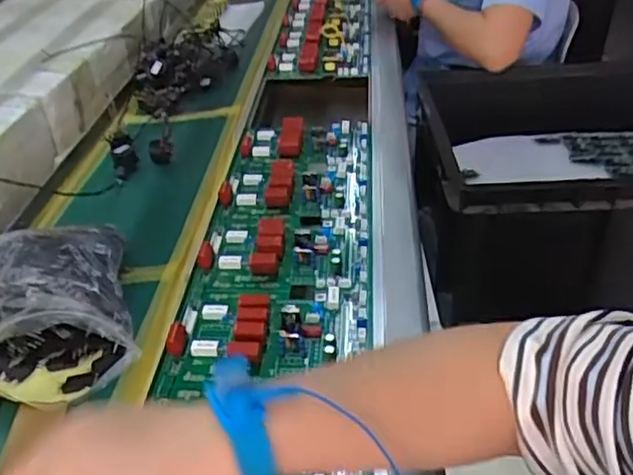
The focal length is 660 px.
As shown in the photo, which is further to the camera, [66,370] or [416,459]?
[66,370]

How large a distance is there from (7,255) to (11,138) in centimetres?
27.0

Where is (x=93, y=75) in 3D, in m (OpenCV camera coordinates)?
(-0.346, -0.251, 1.015)

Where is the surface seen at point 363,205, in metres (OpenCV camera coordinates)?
(0.051, -0.036, 0.722)

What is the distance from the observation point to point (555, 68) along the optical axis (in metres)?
1.036

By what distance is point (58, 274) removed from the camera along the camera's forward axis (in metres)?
0.555

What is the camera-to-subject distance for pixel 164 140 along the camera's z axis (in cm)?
81.4

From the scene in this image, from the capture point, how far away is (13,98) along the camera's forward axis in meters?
0.858

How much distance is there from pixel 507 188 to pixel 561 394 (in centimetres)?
43.1

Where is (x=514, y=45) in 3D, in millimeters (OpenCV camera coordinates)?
(336, -326, 1111)

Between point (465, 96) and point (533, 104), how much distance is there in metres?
0.184

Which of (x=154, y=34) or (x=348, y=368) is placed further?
(x=154, y=34)

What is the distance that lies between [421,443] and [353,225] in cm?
34.8

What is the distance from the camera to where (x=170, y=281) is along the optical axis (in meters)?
0.616

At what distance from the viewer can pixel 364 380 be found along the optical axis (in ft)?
1.172

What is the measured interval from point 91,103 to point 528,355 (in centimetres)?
83.4

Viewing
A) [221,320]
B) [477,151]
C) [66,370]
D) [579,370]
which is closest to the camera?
[579,370]

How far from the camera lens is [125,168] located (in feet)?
2.602

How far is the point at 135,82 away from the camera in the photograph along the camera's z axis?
99.5 centimetres

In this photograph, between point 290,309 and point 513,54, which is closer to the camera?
point 290,309

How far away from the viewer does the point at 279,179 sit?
0.741 m

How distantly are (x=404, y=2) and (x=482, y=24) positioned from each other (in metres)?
0.164

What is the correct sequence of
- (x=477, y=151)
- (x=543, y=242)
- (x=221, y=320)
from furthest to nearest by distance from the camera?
(x=477, y=151)
(x=543, y=242)
(x=221, y=320)
